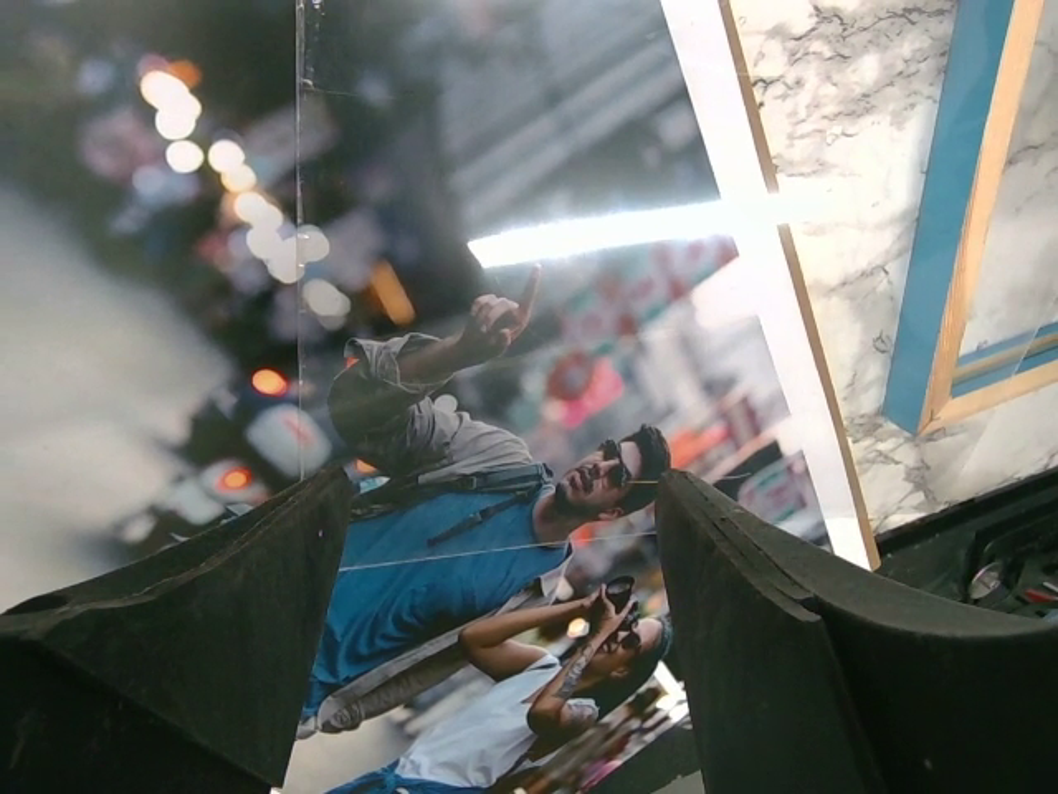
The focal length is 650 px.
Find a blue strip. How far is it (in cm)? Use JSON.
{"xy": [971, 40], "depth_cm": 22.6}
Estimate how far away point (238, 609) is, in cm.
9.3
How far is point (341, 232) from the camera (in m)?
0.18
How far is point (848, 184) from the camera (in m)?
0.24
